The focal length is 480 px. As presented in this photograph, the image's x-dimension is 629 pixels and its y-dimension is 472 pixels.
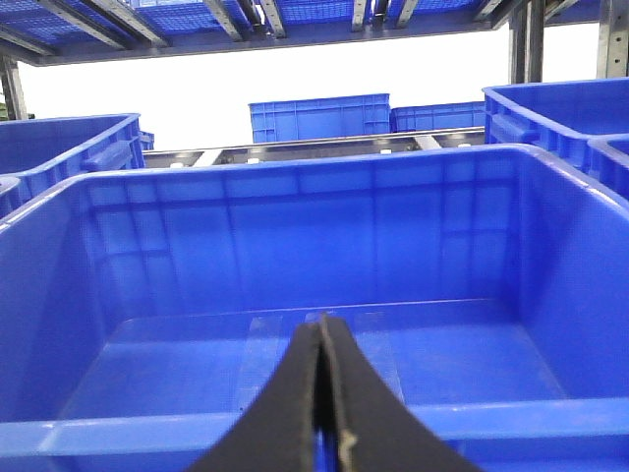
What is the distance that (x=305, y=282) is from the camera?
1.613ft

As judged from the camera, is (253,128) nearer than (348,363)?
No

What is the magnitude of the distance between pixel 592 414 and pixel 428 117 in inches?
70.02

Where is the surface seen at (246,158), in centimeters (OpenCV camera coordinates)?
(-15.3, -15.5, 113.7)

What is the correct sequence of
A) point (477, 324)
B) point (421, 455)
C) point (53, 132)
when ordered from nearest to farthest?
point (421, 455), point (477, 324), point (53, 132)

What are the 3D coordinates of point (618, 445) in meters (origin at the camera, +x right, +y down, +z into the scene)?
(0.102, 0.073, 0.162)

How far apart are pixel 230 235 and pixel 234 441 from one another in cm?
41.0

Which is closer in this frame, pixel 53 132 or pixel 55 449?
pixel 55 449

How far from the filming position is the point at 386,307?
0.50m

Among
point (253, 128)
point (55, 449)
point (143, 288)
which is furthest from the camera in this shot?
point (253, 128)

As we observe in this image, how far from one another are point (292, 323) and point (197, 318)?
4.03 inches

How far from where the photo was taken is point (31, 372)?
1.191 feet

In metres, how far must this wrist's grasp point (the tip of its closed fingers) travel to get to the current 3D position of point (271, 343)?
0.36

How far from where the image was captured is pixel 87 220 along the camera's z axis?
45.7cm

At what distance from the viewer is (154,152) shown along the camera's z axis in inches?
45.72

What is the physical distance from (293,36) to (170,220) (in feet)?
6.02

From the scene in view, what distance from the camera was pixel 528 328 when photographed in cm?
44.2

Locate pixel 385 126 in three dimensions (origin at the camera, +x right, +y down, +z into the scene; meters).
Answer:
(0.232, -0.307, 1.510)

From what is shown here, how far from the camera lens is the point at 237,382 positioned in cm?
42.2

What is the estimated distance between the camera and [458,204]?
456 mm

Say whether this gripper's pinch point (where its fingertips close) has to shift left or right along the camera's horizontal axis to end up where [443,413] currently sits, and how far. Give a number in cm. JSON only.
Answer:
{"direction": "right", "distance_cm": 4.2}

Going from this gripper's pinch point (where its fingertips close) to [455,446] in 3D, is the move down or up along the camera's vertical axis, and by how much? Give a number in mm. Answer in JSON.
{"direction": "down", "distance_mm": 41}

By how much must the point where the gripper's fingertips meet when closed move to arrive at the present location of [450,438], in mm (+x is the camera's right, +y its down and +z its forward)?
(42, 37, 41)

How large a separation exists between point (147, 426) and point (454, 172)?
13.81 inches

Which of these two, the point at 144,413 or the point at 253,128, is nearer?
the point at 144,413

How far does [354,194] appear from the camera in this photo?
45.3 centimetres
